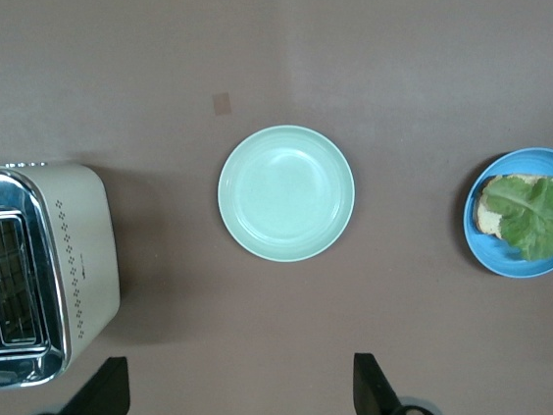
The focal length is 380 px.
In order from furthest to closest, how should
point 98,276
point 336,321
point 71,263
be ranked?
point 336,321 → point 98,276 → point 71,263

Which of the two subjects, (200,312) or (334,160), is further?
(200,312)

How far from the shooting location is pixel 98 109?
1.804 ft

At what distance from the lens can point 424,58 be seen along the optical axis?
0.562 meters

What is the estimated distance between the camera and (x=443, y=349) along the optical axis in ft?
2.063

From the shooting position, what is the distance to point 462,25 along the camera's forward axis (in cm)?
55.9

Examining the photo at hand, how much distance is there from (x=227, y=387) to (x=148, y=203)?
33.0cm

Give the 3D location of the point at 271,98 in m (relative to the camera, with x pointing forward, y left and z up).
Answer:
(0.559, 0.008, 0.159)

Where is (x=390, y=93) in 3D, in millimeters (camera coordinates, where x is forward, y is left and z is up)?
(567, -168, 167)

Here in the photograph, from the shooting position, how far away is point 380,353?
625 millimetres

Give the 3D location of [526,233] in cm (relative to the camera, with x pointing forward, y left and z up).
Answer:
(55.9, -36.5, -3.9)

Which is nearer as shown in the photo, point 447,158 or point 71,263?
point 71,263

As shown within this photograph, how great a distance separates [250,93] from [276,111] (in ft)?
0.147

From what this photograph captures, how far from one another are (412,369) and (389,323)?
94 millimetres

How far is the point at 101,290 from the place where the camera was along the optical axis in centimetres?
50.2

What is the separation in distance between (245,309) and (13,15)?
54.2 centimetres

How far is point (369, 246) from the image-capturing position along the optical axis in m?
0.598

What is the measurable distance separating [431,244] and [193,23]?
1.599ft

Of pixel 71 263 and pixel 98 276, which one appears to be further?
pixel 98 276

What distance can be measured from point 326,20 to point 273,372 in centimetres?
55.0

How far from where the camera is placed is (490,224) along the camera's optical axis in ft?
1.919

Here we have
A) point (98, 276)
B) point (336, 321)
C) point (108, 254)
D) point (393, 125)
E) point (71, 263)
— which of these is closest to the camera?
point (71, 263)

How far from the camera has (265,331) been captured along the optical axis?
0.610m
